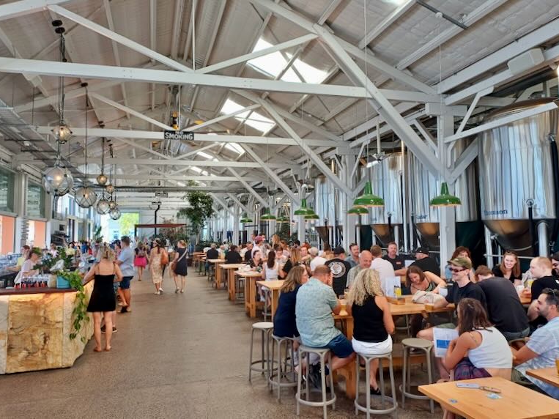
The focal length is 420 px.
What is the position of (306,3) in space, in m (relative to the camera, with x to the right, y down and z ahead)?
(0.45, -3.44, 7.04)

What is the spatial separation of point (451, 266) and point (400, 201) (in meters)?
5.11

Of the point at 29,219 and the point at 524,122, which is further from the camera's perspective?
the point at 29,219

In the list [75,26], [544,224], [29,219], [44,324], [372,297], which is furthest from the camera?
[29,219]

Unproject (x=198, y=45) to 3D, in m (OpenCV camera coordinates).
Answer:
(-1.93, -3.91, 10.06)

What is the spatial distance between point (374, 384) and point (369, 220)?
20.8 feet

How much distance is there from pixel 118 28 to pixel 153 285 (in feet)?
26.8

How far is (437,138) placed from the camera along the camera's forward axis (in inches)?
341

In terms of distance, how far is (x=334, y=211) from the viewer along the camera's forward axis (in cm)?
1246

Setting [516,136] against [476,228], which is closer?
[516,136]

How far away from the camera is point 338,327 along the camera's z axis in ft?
16.3

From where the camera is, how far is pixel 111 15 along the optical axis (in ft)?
24.9

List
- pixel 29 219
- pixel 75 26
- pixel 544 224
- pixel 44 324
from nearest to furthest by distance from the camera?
pixel 44 324
pixel 544 224
pixel 75 26
pixel 29 219

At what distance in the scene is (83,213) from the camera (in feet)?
86.1

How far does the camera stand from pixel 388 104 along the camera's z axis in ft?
23.8

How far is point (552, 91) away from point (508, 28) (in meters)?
2.53

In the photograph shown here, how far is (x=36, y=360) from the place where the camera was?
4.99m

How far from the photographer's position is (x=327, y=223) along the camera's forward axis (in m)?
12.8

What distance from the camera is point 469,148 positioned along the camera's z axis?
301 inches

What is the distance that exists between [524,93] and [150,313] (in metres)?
8.23

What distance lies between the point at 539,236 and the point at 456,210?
172cm

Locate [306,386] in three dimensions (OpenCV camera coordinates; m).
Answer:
(0.26, 1.68, 4.01)

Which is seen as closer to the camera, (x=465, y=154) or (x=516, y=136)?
(x=516, y=136)
